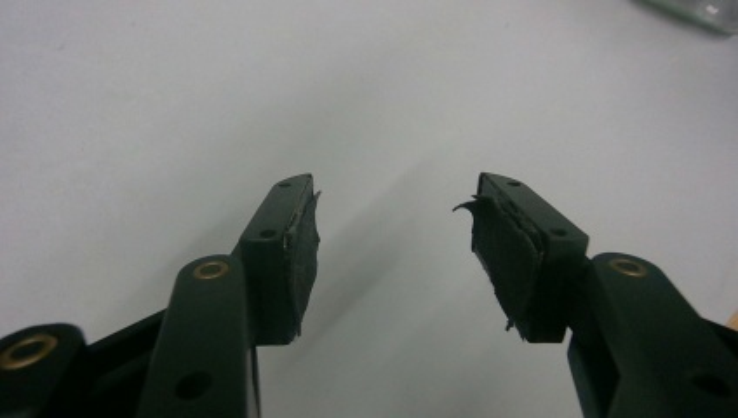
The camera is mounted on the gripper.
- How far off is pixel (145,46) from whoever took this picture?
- It's roughly 164 mm from the lens.
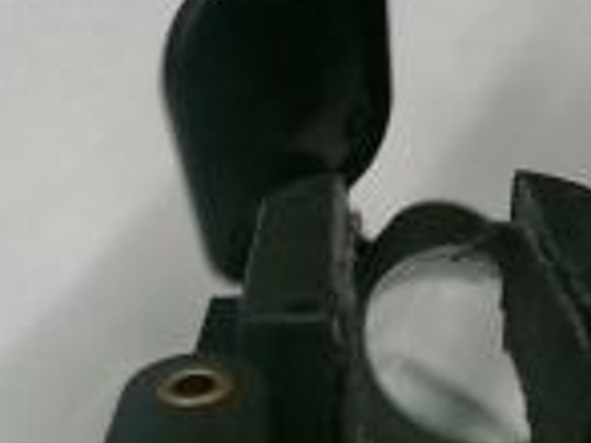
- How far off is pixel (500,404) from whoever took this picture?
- It's roughly 295 mm from the lens.
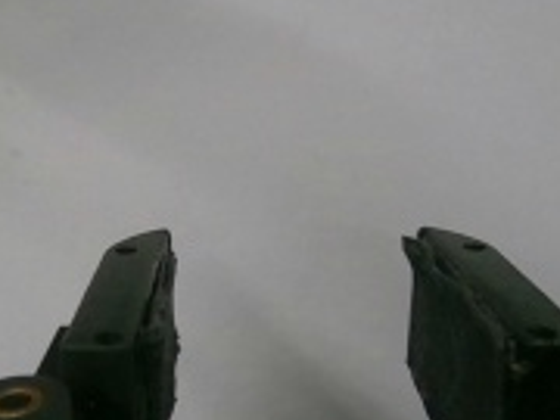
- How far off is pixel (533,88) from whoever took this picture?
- It's roughly 168 mm from the lens.
